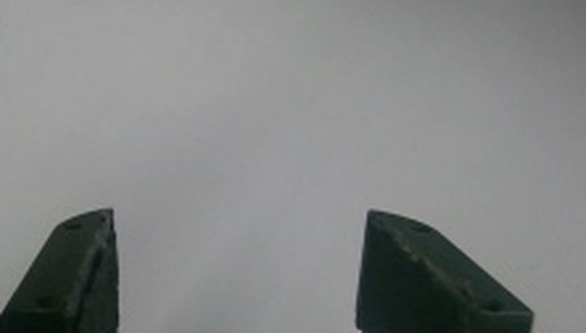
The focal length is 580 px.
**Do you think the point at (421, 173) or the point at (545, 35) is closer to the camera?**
The point at (421, 173)

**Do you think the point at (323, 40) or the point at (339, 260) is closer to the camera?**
The point at (339, 260)

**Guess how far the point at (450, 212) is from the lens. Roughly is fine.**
236 mm

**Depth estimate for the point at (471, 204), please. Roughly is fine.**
241 mm

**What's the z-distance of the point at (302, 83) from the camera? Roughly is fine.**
263 mm

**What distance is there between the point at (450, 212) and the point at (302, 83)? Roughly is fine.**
84 mm

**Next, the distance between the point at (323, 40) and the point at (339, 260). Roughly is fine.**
116 mm

